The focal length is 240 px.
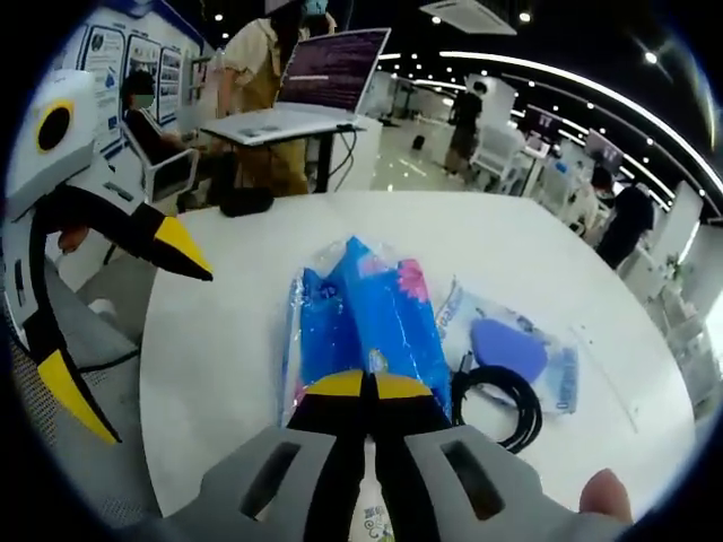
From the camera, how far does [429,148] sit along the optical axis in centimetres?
425.9

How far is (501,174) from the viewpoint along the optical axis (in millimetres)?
2313

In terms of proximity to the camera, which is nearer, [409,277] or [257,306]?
[409,277]

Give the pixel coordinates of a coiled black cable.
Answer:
(497,398)

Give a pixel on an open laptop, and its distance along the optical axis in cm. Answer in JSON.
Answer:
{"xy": [333, 68], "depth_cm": 41.3}

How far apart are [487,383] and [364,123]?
1.87 m

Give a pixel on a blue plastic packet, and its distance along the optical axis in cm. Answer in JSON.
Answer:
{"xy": [367, 305], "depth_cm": 14.6}

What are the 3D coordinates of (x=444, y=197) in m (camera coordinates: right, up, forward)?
(0.197, 0.177, 0.573)

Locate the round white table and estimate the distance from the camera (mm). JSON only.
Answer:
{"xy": [226, 339], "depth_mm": 197}

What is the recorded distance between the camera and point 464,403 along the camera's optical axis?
0.19 meters

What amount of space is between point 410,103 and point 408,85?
0.47m

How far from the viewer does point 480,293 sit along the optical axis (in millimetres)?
313

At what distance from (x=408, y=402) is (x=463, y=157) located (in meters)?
3.26

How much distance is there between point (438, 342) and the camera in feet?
0.49

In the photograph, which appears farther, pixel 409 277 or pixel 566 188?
pixel 566 188

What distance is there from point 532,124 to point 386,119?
3490 mm

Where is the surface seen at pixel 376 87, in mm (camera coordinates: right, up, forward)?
(214, 4073, 4347)

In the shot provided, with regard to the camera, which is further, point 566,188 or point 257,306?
point 566,188

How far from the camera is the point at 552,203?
5.781 ft

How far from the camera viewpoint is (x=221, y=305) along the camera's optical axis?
0.738 feet

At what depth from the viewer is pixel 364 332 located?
0.13 m
